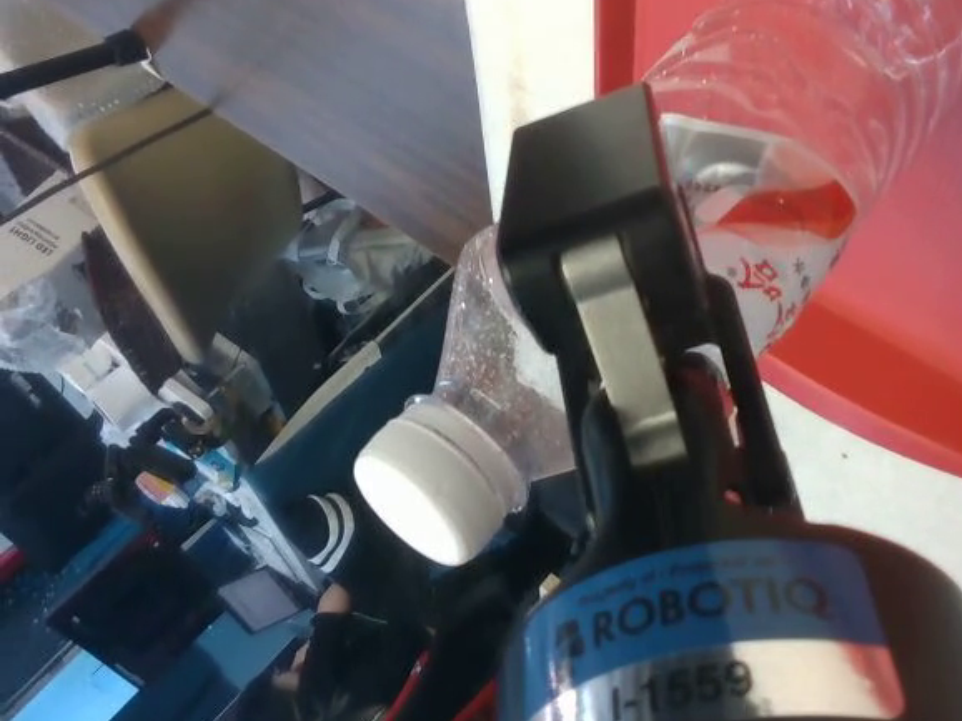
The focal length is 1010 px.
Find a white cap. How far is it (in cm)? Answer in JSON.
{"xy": [438, 480], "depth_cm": 22.0}
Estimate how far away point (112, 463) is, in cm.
205.9
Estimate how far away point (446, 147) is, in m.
0.613
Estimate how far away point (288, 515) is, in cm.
201.9
